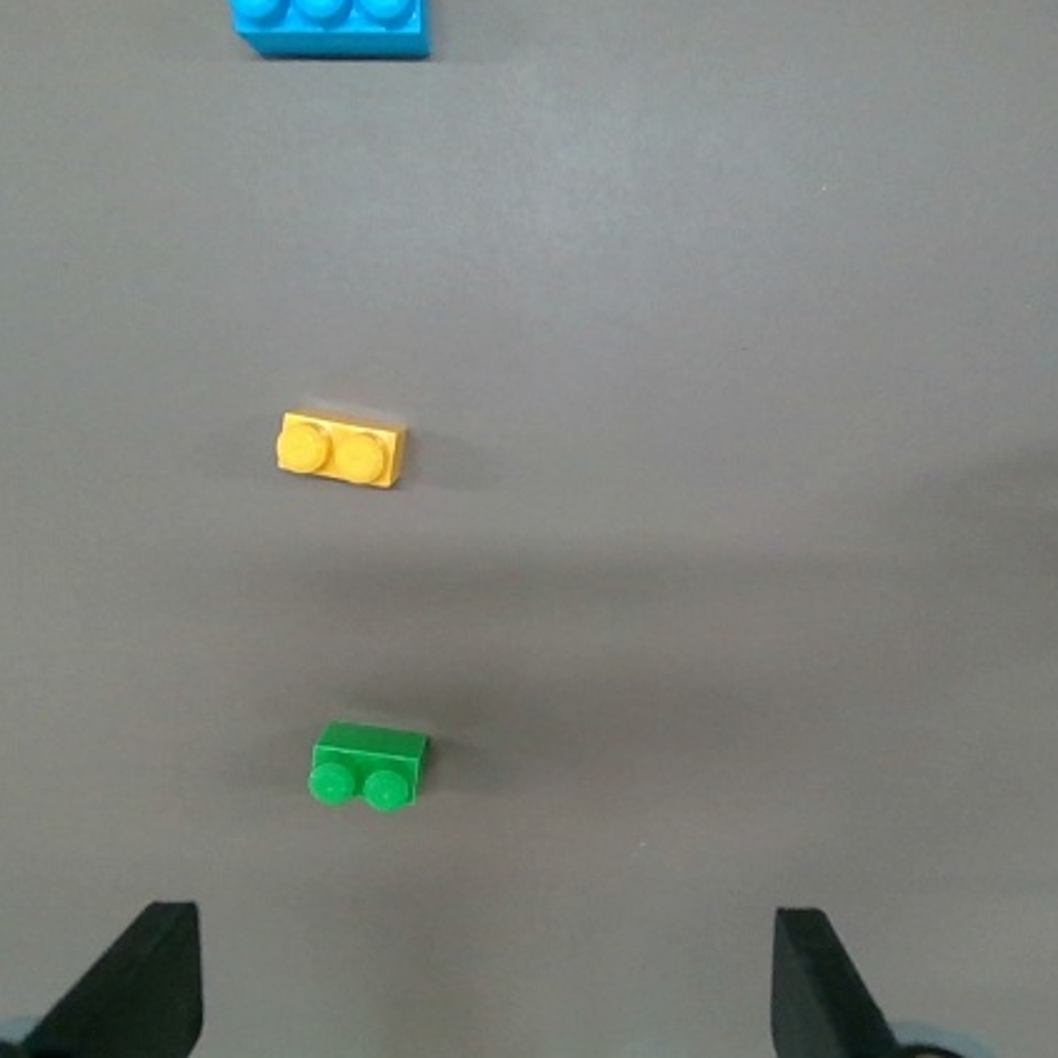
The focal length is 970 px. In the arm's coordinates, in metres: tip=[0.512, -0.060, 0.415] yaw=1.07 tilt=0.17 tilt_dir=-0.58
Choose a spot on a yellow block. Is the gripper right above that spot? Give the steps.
Yellow block: pixel (321, 443)
Spot straight below the gripper: (544, 485)
Gap right in the image ≈ -0.119 m
Gap up in the image ≈ 0.033 m
Image right, in the arm's axes = (cos(yaw), sin(yaw)) = (cos(1.07), sin(1.07)) = (0.480, 0.877)
Image up, in the arm's axes = (-sin(yaw), cos(yaw)) = (-0.877, 0.480)
Move = gap right × image right + gap up × image up = -0.119 × (0.480, 0.877) + 0.033 × (-0.877, 0.480) = (-0.086, -0.089) m
New position = tip + move = (0.512, -0.060) + (-0.086, -0.089) = (0.426, -0.149) m
Length of the move = √((-0.086)² + (-0.089)²) = 0.124 m
Lined up (within 0.02 m)? 0.124 ≥ 0.02, so no
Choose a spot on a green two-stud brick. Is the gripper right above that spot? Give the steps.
Green two-stud brick: pixel (358, 761)
Spot straight below the gripper: (544, 485)
Gap right in the image ≈ -0.112 m
Gap up in the image ≈ -0.156 m
Image right, in the arm's axes = (cos(yaw), sin(yaw)) = (cos(1.07), sin(1.07)) = (0.480, 0.877)
Image up, in the arm's axes = (-sin(yaw), cos(yaw)) = (-0.877, 0.480)
Move = gap right × image right + gap up × image up = -0.112 × (0.480, 0.877) + (-0.156) × (-0.877, 0.480) = (0.083, -0.173) m
New position = tip + move = (0.512, -0.060) + (0.083, -0.173) = (0.595, -0.233) m
Length of the move = √(0.083² + (-0.173)²) = 0.192 m
Lined up (within 0.02 m)? 0.192 ≥ 0.02, so no
